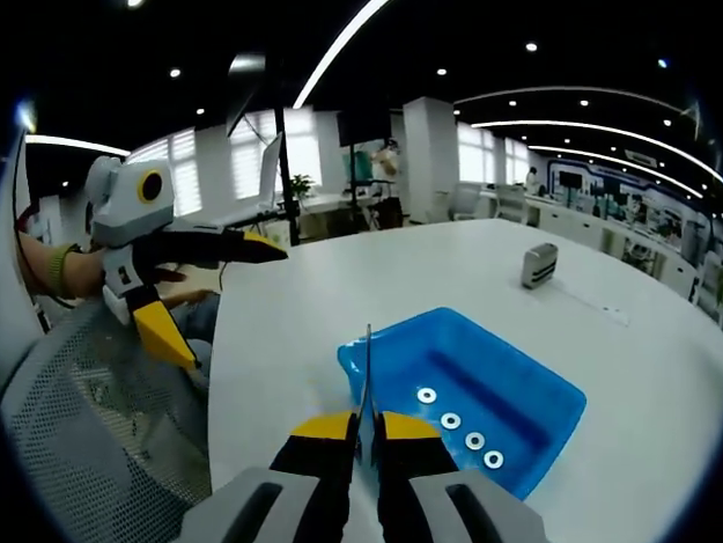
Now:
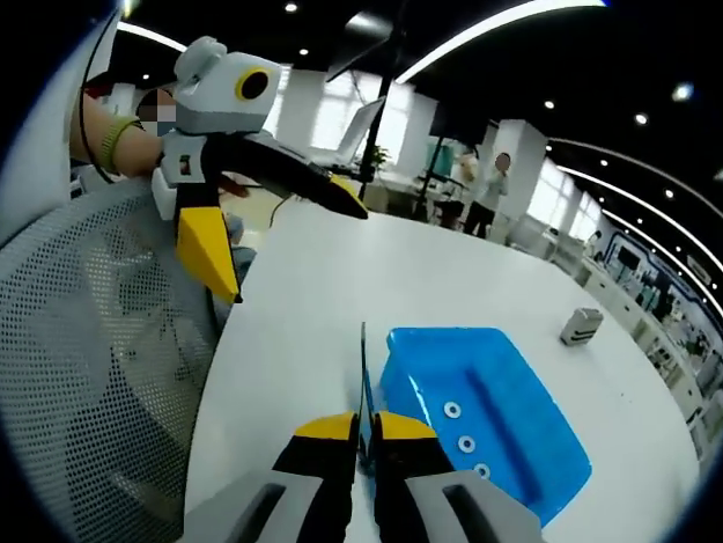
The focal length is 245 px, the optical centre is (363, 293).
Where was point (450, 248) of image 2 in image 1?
[386, 247]
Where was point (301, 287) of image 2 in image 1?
[261, 339]
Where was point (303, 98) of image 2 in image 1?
[213, 157]
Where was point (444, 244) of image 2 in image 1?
[380, 246]
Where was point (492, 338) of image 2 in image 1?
[442, 317]
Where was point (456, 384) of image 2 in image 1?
[423, 371]
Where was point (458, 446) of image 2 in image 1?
[442, 425]
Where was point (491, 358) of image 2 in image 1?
[446, 335]
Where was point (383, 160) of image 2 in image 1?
[308, 187]
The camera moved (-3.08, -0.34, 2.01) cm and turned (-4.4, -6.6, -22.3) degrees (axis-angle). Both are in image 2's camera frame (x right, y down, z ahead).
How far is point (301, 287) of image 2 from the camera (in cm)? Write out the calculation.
Match in image 1: (261, 339)
Lens distortion: too large to triangulate
Estimated depth ≈ 28.6 cm
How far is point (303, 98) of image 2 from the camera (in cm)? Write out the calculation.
Match in image 1: (213, 157)
Lens distortion: too large to triangulate
Estimated depth ≈ 290.9 cm
